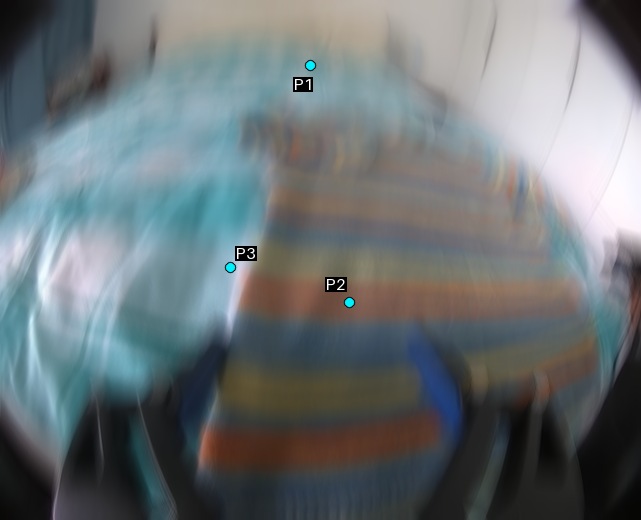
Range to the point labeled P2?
138mm.
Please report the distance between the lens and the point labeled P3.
146mm.
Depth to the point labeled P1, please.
1052mm.
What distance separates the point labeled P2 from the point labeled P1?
1468mm.
